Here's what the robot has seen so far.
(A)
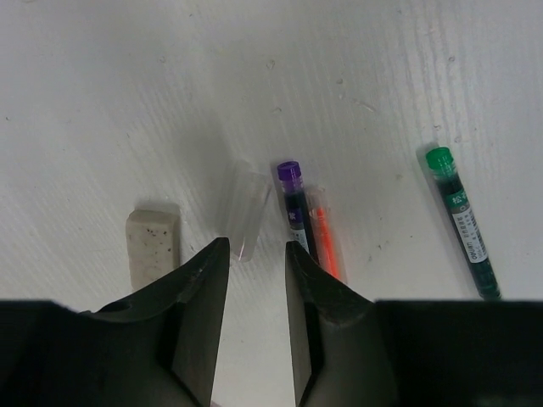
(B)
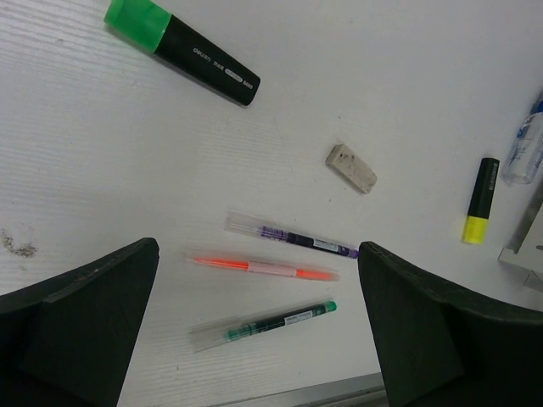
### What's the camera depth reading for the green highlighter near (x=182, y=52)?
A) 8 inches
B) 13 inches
A)

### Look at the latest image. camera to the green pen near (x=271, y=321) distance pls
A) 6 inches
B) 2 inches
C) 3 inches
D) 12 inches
D)

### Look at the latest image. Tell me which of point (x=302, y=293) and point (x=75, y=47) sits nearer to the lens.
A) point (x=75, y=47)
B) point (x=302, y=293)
A)

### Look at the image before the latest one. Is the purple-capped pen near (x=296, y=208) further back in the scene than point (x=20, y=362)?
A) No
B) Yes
B)

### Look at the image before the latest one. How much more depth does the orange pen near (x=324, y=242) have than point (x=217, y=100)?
1 inch

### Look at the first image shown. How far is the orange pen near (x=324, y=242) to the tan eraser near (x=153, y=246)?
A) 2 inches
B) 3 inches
B)

